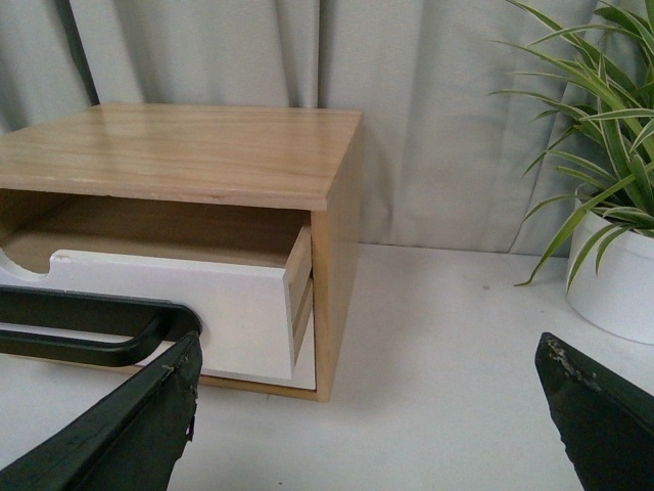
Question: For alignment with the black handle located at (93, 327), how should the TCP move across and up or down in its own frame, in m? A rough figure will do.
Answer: Left by 0.15 m and down by 0.10 m.

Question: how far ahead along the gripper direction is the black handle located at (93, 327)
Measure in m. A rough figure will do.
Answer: 0.11 m.

